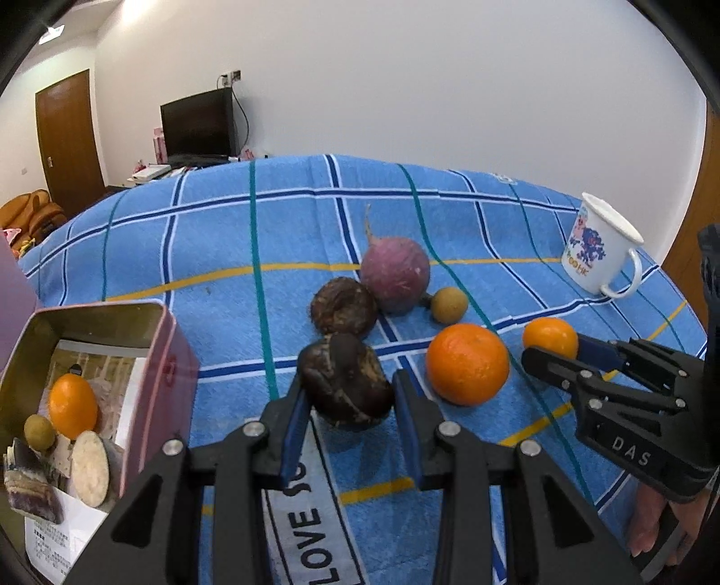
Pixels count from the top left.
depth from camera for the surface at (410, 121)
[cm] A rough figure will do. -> Its depth is about 98 centimeters.
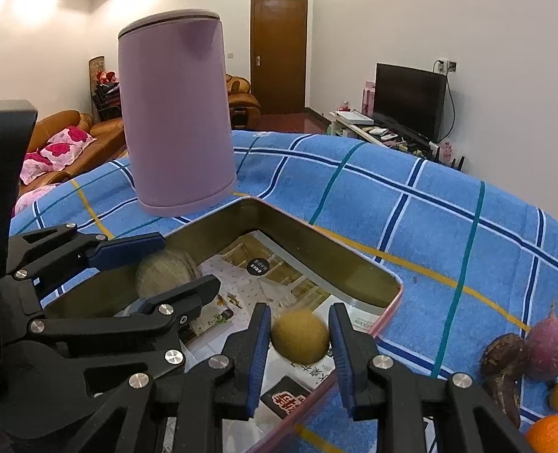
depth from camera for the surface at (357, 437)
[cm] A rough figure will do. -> Its depth is about 11 centimeters.
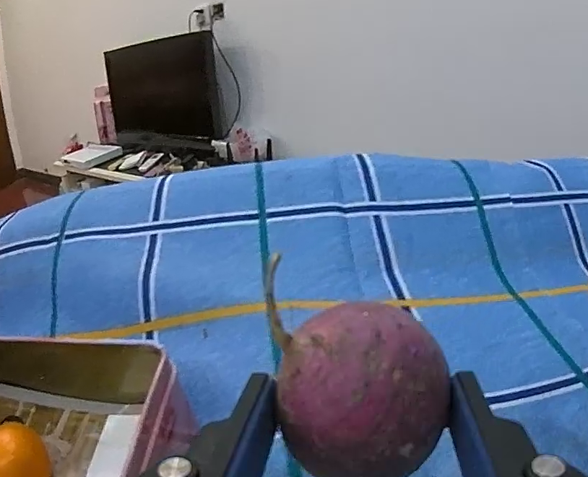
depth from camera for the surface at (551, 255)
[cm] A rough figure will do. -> Its depth is about 28 centimeters.
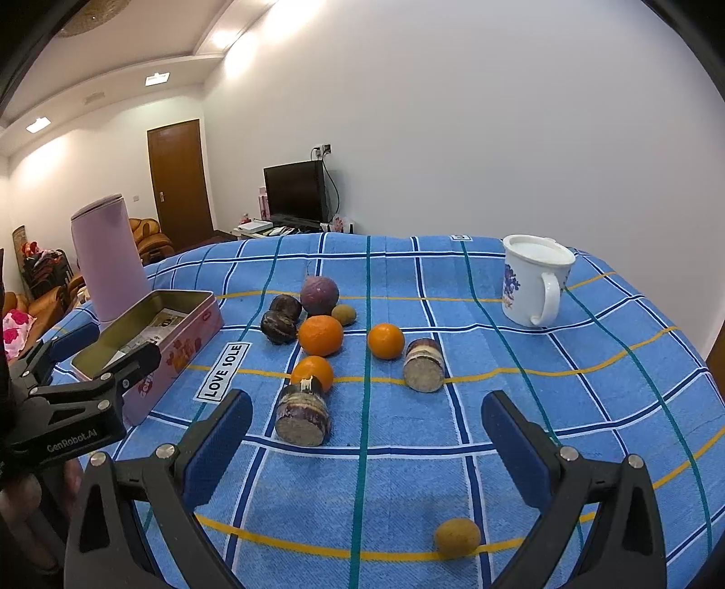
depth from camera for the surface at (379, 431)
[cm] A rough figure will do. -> Its depth is about 20 centimeters.
